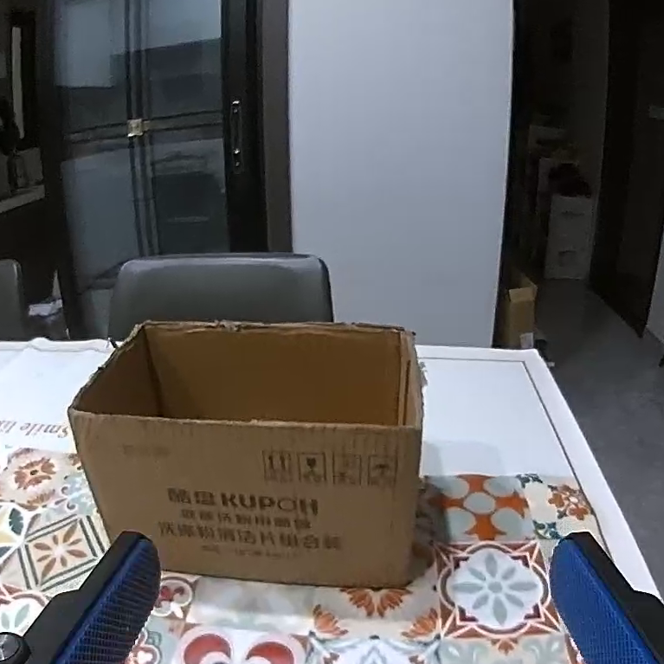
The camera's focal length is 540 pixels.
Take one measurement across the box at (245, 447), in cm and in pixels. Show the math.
Real span ≈ 20.6 cm
Edge pixels: (243, 579), (248, 322)
Span in the image = √((248 − 243)² + (579 − 322)²) = 257 px
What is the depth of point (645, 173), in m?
2.50
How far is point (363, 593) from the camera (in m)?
0.38
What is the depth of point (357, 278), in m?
1.51
